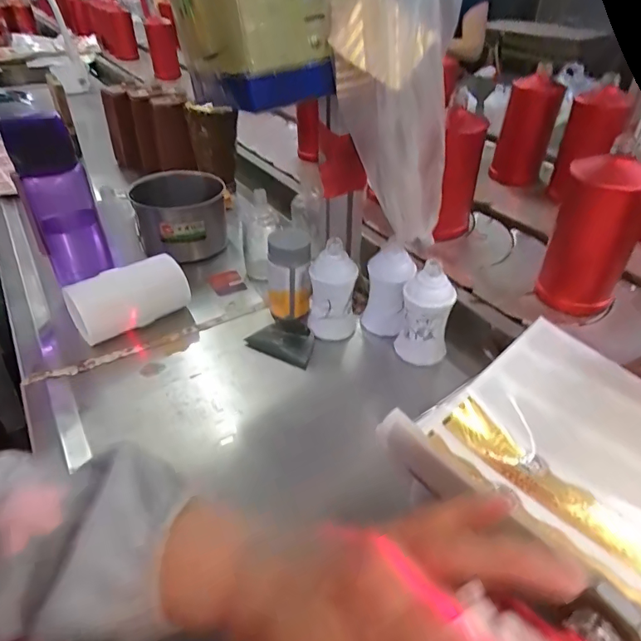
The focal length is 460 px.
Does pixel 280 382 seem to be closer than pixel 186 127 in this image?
Yes

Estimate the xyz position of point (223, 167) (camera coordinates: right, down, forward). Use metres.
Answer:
(-0.182, -0.289, 0.872)

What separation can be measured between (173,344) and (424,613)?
448 mm

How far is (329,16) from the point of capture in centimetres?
37.9

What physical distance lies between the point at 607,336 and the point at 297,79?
45.4 centimetres

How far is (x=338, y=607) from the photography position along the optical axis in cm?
19.5

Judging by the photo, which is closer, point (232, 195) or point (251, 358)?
point (251, 358)

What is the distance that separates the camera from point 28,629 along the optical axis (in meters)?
0.225

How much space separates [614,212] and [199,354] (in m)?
0.477

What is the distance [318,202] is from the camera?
2.096 ft

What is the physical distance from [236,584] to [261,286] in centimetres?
48.7

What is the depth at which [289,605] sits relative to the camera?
20.4cm

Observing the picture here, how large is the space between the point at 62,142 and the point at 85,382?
30.3 cm

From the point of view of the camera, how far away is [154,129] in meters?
0.866

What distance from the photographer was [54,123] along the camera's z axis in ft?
1.748

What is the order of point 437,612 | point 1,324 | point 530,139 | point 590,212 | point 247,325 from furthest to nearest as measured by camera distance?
point 1,324
point 530,139
point 247,325
point 590,212
point 437,612

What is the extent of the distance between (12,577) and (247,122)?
0.904 meters

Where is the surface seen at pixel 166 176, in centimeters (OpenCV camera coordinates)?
(-24.1, -22.6, 72.5)

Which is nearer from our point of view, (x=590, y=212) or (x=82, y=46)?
(x=590, y=212)

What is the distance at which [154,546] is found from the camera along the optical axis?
233 millimetres

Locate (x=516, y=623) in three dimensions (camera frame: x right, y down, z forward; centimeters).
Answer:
(7.7, 11.9, 18.1)

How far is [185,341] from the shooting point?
1.869 ft

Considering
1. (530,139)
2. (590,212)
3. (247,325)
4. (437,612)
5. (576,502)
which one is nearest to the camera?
(437,612)
